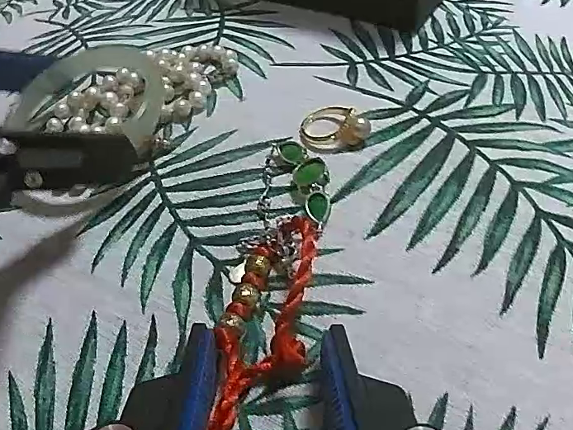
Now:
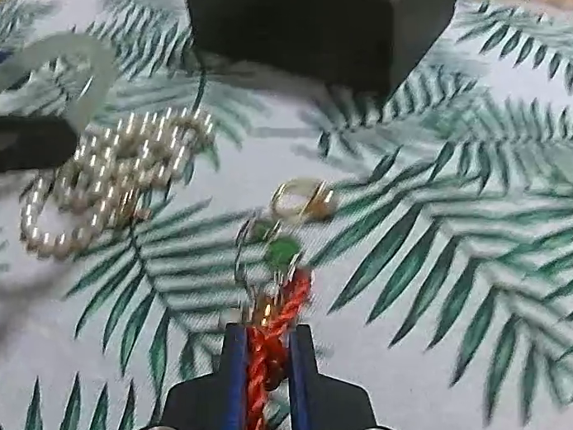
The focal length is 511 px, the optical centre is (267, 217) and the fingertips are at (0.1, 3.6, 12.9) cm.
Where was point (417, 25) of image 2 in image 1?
out of view
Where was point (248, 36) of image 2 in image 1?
out of view
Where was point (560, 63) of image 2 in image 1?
out of view
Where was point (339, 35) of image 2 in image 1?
out of view
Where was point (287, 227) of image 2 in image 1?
[317, 154]
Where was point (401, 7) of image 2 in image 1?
out of view
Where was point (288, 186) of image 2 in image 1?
[316, 115]
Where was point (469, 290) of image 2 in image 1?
[512, 217]
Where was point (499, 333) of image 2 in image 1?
[547, 259]
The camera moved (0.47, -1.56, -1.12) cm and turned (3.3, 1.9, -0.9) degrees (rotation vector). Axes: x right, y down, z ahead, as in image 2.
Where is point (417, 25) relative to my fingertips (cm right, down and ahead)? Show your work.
Match in image 1: out of view, so can't triangulate
Depth ≈ 24.5 cm
Right of the camera ≈ 7.8 cm
Down from the camera ≈ -10.0 cm
Offset = (right, down, depth) - fingertips = (7.8, -10.0, 24.5) - (0.1, 3.6, 12.9) = (7.7, -13.6, 11.6) cm
Between the fingers? no
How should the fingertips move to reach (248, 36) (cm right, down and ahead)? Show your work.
Match in image 1: out of view, so can't triangulate
Depth ≈ 26.9 cm
Right of the camera ≈ -1.1 cm
Down from the camera ≈ -10.0 cm
Offset = (right, down, depth) - fingertips = (-1.1, -10.0, 26.9) - (0.1, 3.6, 12.9) = (-1.2, -13.6, 14.0) cm
Between the fingers? no
